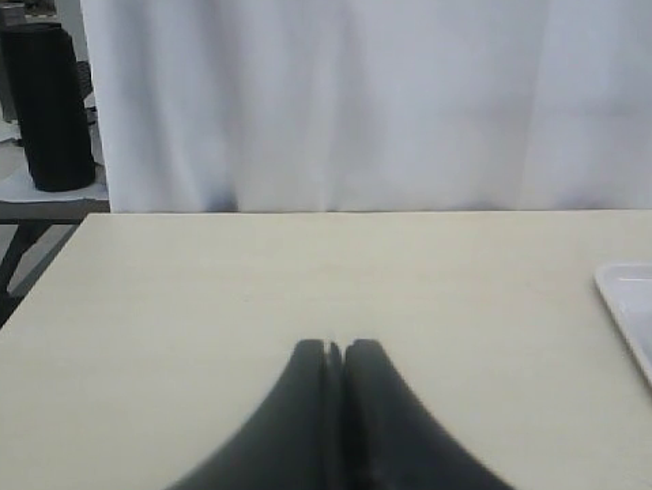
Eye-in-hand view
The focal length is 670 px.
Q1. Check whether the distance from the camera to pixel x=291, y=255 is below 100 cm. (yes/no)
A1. Yes.

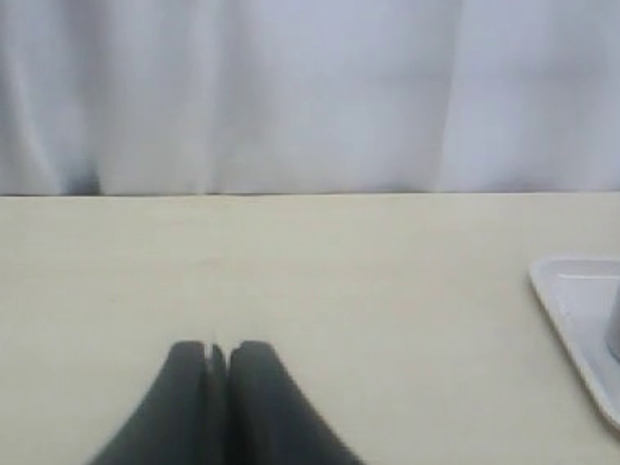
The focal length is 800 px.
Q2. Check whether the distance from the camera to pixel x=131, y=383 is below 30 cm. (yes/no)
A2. No.

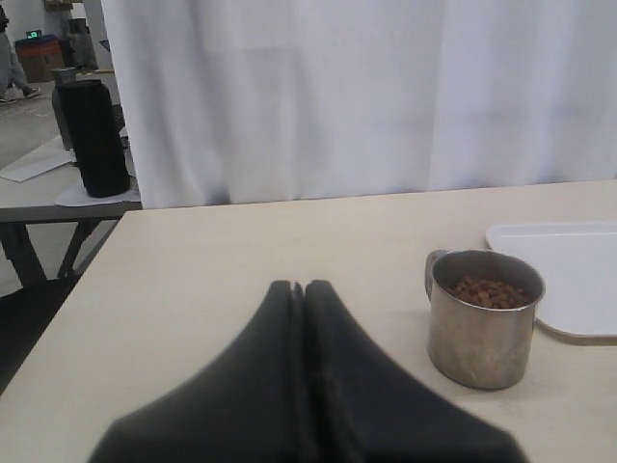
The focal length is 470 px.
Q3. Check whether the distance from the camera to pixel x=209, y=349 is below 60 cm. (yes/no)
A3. Yes.

